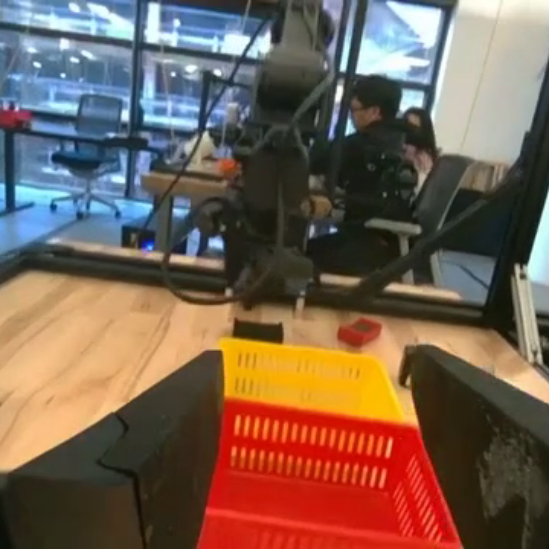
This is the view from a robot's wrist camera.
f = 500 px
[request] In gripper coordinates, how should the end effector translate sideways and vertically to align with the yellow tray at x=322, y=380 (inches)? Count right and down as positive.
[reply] 1.2, 7.7
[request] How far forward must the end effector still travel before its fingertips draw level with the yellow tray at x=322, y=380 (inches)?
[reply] 12.3
